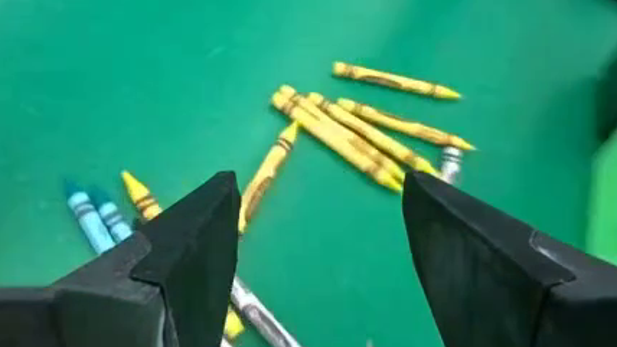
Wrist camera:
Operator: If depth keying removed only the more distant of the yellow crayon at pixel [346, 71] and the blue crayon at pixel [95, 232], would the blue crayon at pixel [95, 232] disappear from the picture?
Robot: no
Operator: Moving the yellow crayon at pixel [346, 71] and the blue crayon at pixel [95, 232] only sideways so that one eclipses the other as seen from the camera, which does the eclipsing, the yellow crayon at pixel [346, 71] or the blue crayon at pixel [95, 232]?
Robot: the blue crayon
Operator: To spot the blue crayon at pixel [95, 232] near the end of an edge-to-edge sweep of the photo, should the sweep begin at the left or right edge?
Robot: right
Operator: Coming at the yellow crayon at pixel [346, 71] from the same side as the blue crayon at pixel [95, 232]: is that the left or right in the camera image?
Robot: left
